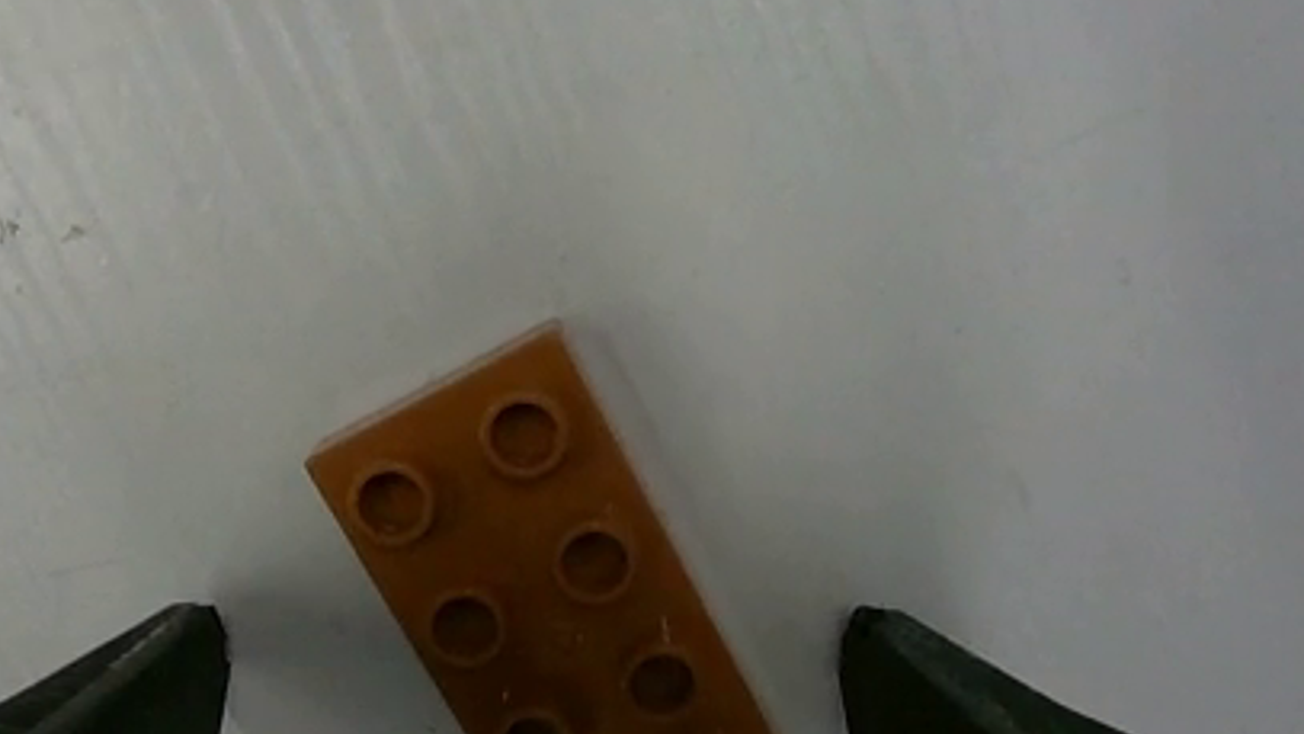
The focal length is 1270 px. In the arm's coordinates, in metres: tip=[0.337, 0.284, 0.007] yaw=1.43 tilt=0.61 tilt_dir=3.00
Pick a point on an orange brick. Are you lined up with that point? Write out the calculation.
Orange brick: pixel (552, 655)
Spot straight below the gripper: (527, 633)
Gap right in the image: about 0.003 m
Gap up in the image: about 0.001 m
Image right, in the arm's axes = (cos(yaw), sin(yaw)) = (cos(1.43), sin(1.43)) = (0.140, 0.990)
Image up, in the arm's axes = (-sin(yaw), cos(yaw)) = (-0.990, 0.140)
Move = gap right * image right + gap up * image up = 0.003 * (0.140, 0.990) + 0.001 * (-0.990, 0.140) = (-0.001, 0.003) m
Target = tip + move = (0.337, 0.284) + (-0.001, 0.003) = (0.336, 0.287) m
Distance to move = sqrt((-0.001)^2 + 0.003^2) = 0.003 m
Lined up (within 0.02 m)? 0.003 < 0.02, so yes
